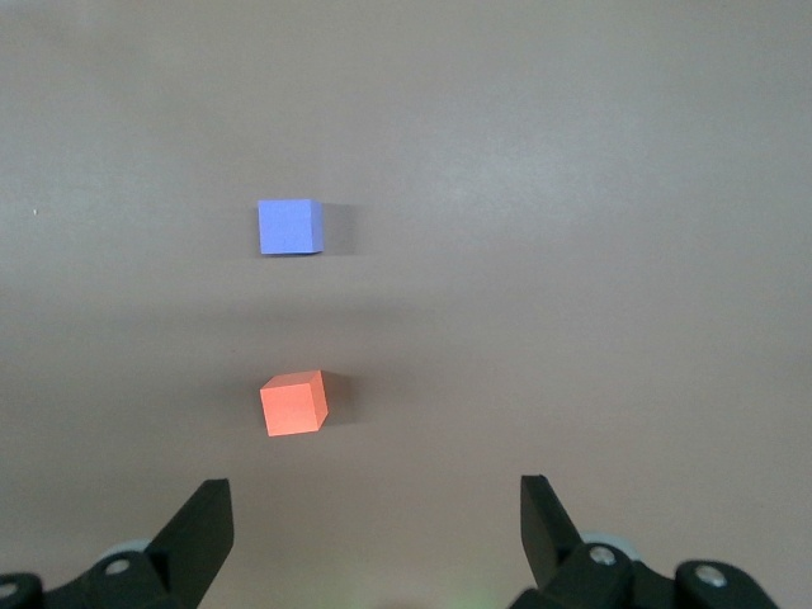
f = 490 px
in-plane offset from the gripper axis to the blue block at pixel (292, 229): 116mm left, 101mm up
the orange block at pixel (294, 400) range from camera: 582mm
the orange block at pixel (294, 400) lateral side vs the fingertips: left
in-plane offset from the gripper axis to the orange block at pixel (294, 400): 120mm left, 99mm down
